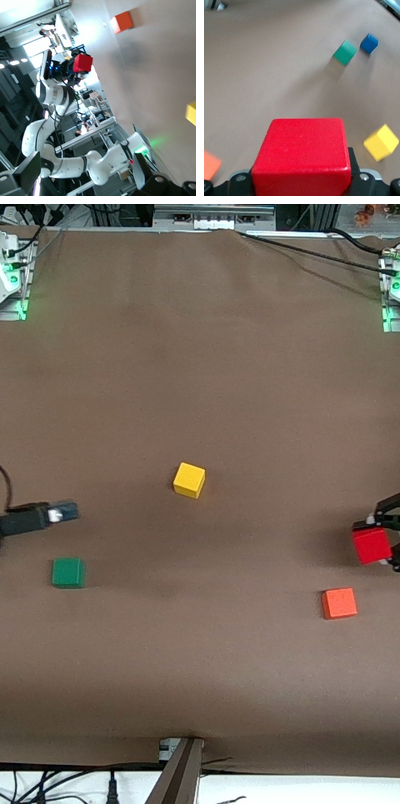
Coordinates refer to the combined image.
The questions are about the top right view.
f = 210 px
the blue cube near (368, 43) or the green cube near (345, 52) in front: green cube
the blue cube near (368, 43) measured width (centimetres): 5.6
the red block near (302, 155) depth (from camera) (centimetres): 10.9
range the red block near (302, 155) to the green cube near (345, 52) (centimetres): 55.6
